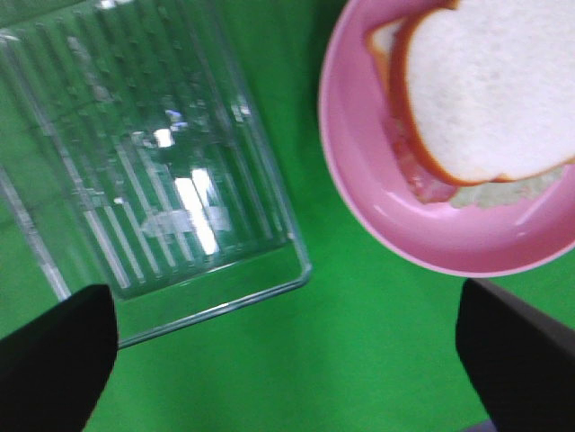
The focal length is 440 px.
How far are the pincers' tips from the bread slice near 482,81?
Something like 17.5 centimeters.

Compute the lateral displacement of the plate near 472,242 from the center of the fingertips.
Approximately 12.6 centimeters to the right.

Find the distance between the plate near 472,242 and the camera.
It's about 29.7 centimeters away.

